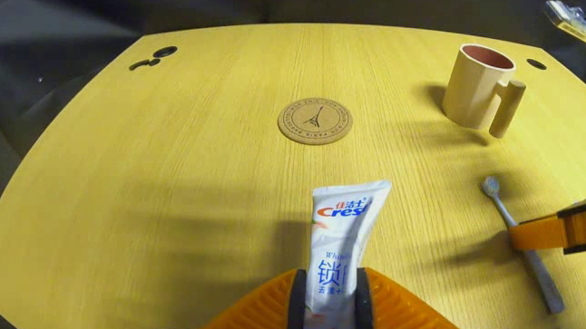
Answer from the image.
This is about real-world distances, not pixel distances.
Query: Report the point-to-point distance between the spot at (490, 183) and the spot at (83, 137).
Result: ~20.5 inches
Query: Which of these two is further from the camera: the spot at (153, 109), the spot at (520, 282)?
Result: the spot at (153, 109)
Query: depth of the spot at (83, 137)
Result: ~13.5 inches
Query: Checking: how far is the spot at (128, 130) from my camera right now?
Result: ~13.7 inches
Query: Looking at this photo, what's the depth of the spot at (171, 19)?
Result: ~21.5 inches
